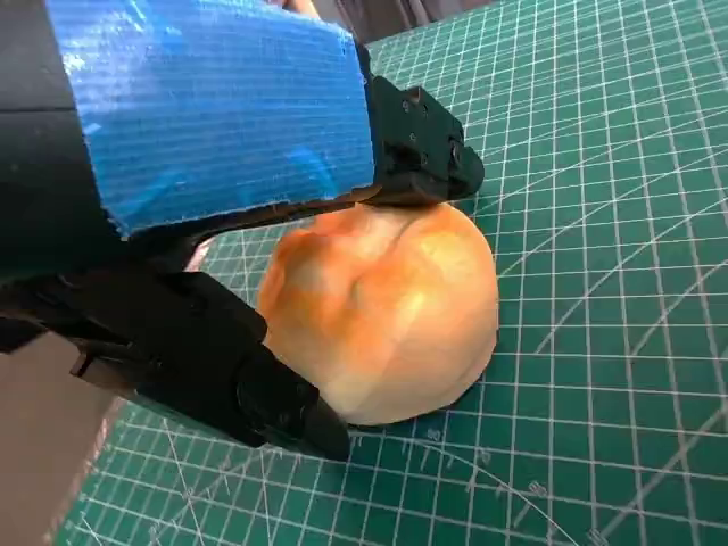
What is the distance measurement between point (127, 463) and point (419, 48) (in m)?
0.265

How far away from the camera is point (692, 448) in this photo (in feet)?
0.335

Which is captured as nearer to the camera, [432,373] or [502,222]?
[432,373]

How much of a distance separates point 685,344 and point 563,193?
0.217ft

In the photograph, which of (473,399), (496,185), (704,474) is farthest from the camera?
(496,185)

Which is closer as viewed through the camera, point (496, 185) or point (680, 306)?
point (680, 306)

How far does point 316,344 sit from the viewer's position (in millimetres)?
114

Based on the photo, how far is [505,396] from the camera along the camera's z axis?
127 millimetres

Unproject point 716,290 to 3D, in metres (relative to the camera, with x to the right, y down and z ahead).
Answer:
(0.095, 0.004, 0.119)

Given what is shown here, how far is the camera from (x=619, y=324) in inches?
4.92

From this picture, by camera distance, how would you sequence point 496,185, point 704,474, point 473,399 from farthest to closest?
point 496,185 → point 473,399 → point 704,474

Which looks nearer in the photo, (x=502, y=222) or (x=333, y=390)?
(x=333, y=390)

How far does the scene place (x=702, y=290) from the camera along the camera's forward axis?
0.121 m

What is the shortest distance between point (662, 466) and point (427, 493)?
57mm

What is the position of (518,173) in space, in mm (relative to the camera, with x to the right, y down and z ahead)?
(61, -40, 175)

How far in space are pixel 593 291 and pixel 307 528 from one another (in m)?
0.110

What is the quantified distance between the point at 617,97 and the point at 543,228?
7.0 cm

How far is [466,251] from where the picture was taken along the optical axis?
11.3cm

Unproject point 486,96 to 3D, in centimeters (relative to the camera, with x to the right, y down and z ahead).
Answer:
(5.9, -8.6, 21.3)

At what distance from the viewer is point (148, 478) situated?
0.166 metres

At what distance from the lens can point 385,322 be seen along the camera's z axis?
0.106 metres

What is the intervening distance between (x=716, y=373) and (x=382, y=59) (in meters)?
0.247

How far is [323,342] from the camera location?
0.371ft
